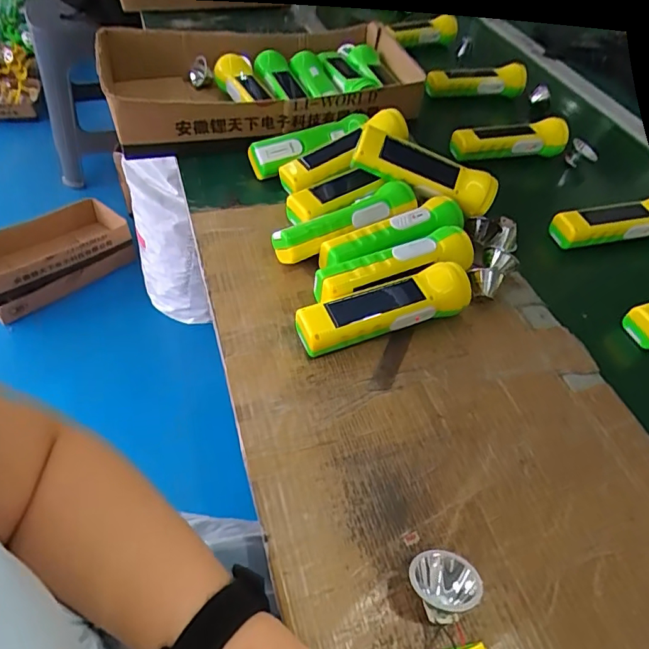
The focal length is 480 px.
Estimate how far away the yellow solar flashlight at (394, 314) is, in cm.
45.5
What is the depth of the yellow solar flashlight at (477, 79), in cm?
82.8
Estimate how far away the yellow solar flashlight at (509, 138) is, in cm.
70.5
